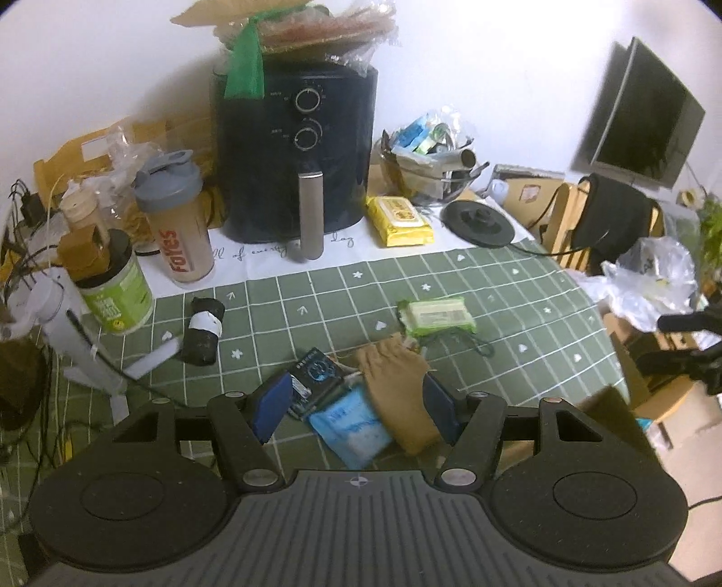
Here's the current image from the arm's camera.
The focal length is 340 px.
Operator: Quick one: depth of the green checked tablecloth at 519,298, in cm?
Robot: about 51.7 cm
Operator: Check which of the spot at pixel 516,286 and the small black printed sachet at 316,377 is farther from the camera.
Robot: the spot at pixel 516,286
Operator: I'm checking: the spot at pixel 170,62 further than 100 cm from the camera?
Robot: no
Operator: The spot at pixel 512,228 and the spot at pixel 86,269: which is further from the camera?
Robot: the spot at pixel 512,228
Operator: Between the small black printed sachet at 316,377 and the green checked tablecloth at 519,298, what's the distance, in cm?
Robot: about 36.5 cm
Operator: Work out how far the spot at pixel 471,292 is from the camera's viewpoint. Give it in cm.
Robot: about 51.2 cm
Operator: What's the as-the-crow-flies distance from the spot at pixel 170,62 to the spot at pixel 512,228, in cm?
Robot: about 83.3 cm
